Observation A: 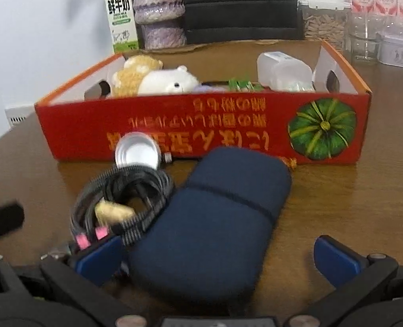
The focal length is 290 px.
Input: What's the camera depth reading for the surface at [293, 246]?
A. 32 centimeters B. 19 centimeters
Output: B. 19 centimeters
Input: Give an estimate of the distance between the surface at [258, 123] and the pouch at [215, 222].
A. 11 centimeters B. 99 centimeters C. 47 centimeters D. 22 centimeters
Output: A. 11 centimeters
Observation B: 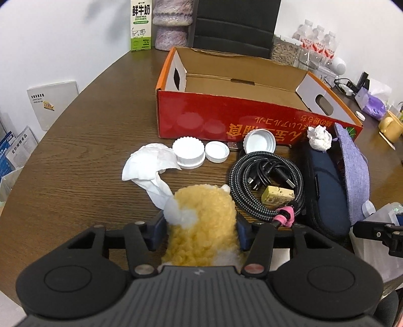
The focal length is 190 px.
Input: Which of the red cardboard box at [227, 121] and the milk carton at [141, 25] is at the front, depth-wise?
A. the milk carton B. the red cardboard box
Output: B. the red cardboard box
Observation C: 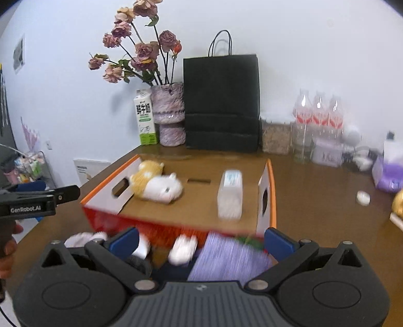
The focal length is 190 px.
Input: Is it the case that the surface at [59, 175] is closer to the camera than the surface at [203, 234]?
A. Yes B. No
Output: B. No
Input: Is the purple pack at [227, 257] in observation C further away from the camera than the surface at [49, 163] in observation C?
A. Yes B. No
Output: B. No
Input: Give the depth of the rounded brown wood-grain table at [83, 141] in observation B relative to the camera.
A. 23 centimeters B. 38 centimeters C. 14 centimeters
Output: A. 23 centimeters
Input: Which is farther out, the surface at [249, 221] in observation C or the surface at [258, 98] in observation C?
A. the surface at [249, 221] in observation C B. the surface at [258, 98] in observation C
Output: B. the surface at [258, 98] in observation C
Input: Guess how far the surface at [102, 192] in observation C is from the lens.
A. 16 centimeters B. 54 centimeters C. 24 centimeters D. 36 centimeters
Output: D. 36 centimeters
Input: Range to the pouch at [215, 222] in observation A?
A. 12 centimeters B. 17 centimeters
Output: B. 17 centimeters
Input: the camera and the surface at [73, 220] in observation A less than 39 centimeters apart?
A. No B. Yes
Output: B. Yes
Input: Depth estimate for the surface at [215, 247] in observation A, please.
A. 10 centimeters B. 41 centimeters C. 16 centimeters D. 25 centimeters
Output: C. 16 centimeters
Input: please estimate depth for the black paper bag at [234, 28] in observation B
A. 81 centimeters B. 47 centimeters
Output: B. 47 centimeters
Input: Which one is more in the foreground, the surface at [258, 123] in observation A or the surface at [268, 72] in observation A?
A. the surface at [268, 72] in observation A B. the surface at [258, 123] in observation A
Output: B. the surface at [258, 123] in observation A
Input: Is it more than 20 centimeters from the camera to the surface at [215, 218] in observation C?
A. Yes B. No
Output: A. Yes
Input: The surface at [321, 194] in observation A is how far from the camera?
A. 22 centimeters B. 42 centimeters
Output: A. 22 centimeters
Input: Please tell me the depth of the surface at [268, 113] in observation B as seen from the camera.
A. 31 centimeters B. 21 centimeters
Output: B. 21 centimeters
